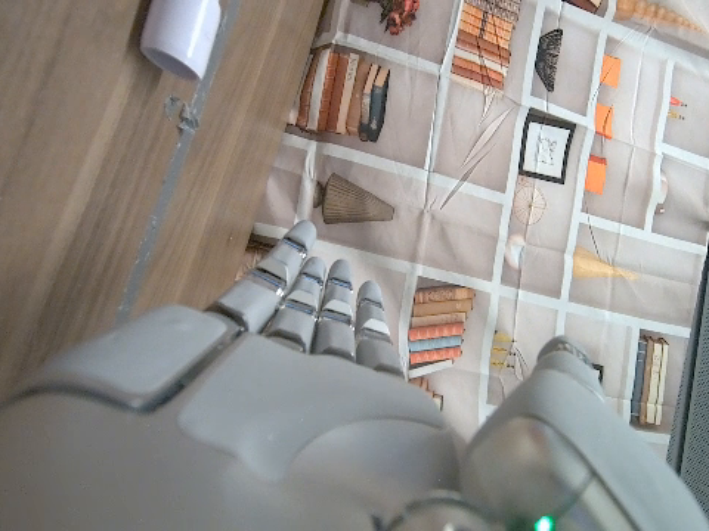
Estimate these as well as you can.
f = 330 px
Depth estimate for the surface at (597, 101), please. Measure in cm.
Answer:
59.0 cm
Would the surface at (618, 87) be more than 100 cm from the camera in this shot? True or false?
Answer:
False
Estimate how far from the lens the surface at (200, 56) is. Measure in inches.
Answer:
8.3 in
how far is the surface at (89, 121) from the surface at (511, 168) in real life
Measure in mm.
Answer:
578 mm
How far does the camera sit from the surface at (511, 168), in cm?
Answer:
57.2 cm
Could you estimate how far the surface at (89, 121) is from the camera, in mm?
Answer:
189 mm
